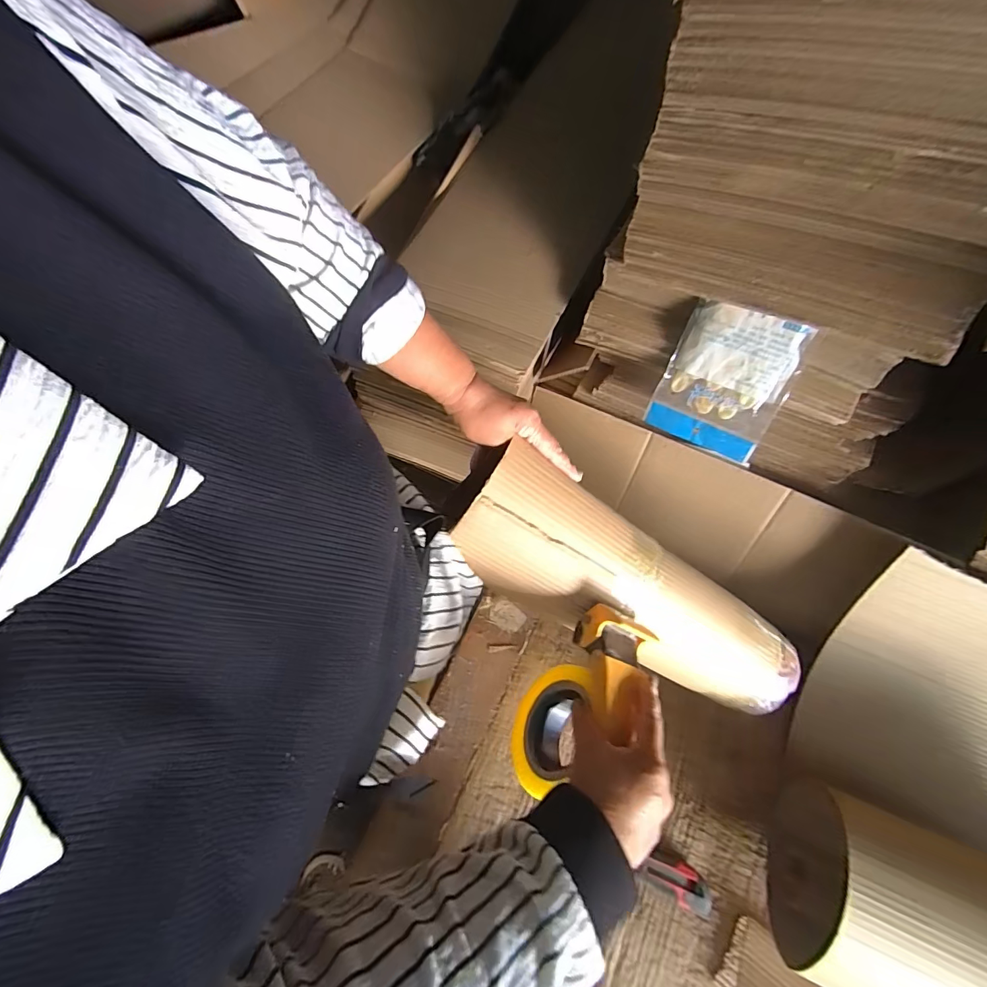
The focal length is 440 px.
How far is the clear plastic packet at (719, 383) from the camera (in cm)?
54.3
